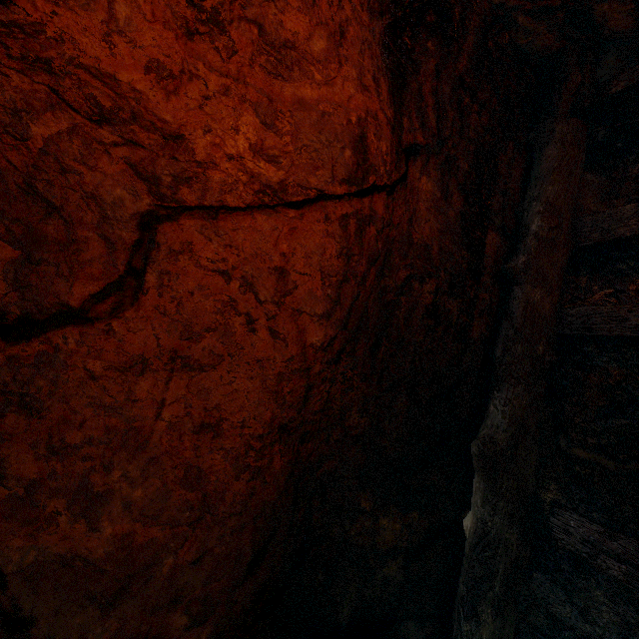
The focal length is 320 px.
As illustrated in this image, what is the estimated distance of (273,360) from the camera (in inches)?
56.4

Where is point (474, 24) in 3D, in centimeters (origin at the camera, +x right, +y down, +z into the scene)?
(119, -227, 245)

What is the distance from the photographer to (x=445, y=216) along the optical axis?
246 cm

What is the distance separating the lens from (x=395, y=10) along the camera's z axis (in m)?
2.04

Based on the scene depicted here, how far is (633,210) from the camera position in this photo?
2.14 meters

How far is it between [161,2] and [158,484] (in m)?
1.87

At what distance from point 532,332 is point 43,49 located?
2933 millimetres

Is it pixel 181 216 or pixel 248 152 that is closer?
pixel 181 216

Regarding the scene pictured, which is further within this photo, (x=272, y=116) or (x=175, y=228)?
(x=272, y=116)

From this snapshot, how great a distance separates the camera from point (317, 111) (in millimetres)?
1570

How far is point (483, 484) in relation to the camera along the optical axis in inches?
87.3

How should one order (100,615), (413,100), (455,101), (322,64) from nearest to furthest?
(100,615) → (322,64) → (413,100) → (455,101)

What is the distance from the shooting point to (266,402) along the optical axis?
55.4 inches

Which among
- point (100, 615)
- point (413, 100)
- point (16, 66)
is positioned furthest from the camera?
point (413, 100)

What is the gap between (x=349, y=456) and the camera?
206 centimetres

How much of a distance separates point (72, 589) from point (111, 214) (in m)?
1.29

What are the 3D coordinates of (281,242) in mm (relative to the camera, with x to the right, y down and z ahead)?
(-177, -356, 1472)

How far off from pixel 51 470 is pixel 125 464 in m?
0.23

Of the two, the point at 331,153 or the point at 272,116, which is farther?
the point at 331,153

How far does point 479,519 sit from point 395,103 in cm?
282

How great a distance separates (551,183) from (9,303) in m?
3.34

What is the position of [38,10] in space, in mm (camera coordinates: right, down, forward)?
(-990, -1088, 1125)

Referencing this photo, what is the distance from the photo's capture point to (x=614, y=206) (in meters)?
2.65
